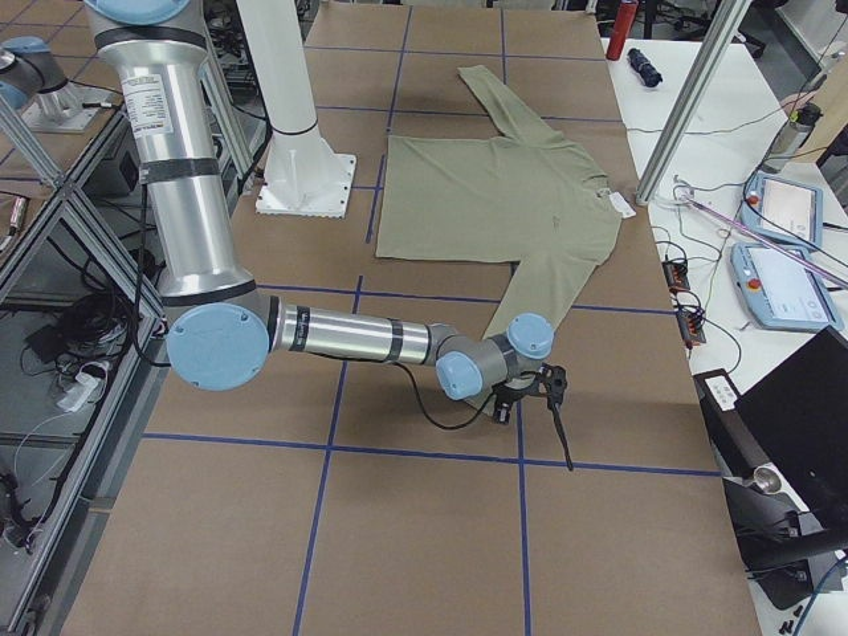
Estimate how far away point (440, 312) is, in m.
1.22
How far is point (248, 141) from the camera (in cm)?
137.2
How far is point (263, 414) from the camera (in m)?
1.06
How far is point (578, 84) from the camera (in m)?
1.82
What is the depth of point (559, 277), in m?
1.28
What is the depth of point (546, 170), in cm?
150.5
